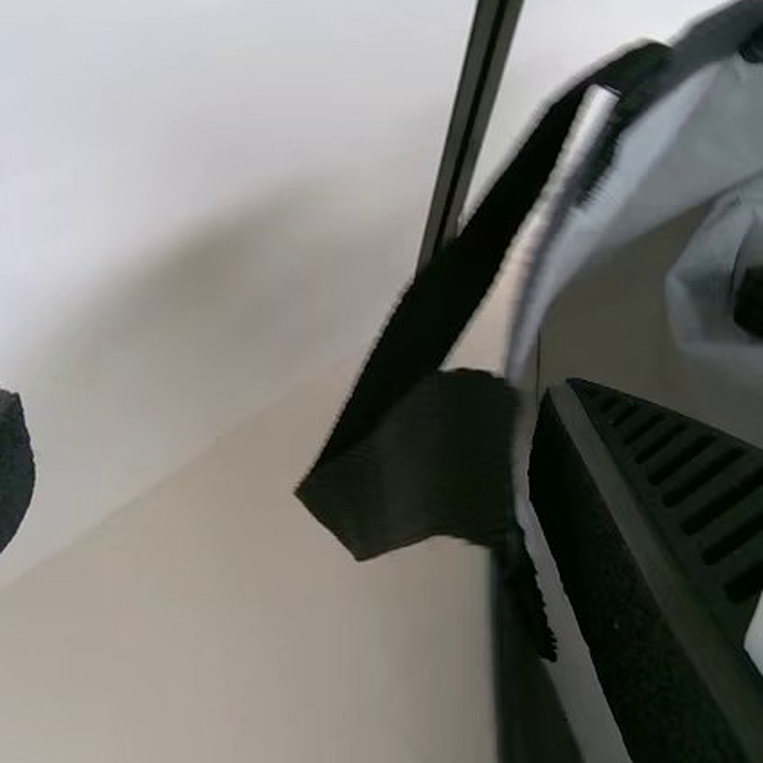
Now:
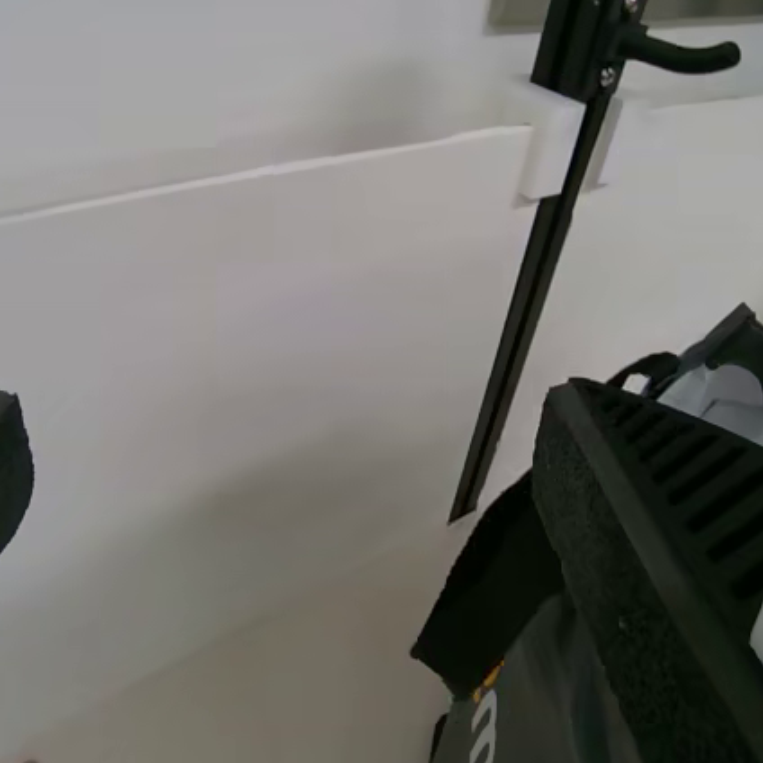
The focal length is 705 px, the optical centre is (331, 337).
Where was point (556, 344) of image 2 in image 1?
[532, 85]
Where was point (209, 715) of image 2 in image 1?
[145, 575]
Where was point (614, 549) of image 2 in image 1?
on the gripper
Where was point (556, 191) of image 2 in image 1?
out of view
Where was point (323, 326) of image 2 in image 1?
[193, 87]
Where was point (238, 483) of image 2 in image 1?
[119, 322]
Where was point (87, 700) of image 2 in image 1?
out of view
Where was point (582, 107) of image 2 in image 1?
out of view
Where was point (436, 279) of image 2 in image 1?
out of view
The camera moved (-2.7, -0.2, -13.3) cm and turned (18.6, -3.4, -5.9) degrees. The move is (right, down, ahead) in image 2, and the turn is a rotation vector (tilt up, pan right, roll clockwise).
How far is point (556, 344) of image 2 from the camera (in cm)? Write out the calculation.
Match in image 1: (532, 85)
Lens distortion: small
Corrected for the turn = (532, 85) rotated by (-18.6, 3.4, 5.9) degrees = (579, 344)
Shift in x = 579 - 556 = 23 px
Pixels from centre = 579 - 331 = 248 px
Depth = (focal length × move right - pixels from centre × move ahead) / shift = (705 × (-2.7) - 248 × (-13.3)) / 23 = (-1903.5 - (-3298.4)) / 23 = 1394.9 / 23 = 60.6 cm
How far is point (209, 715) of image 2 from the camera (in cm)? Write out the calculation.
Match in image 1: (145, 575)
Lens distortion: small
Corrected for the turn = (145, 575) rotated by (-18.6, 3.4, 5.9) degrees = (120, 842)
Shift in y = 842 - 715 = 127 px
Pixels from centre = 842 - 337 = 505 px
Depth = (focal length × move down - pixels from centre × move ahead) / shift = (705 × (-0.2) - 505 × (-13.3)) / 127 = (-141 - (-6716.5)) / 127 = 6575.5 / 127 = 51.8 cm
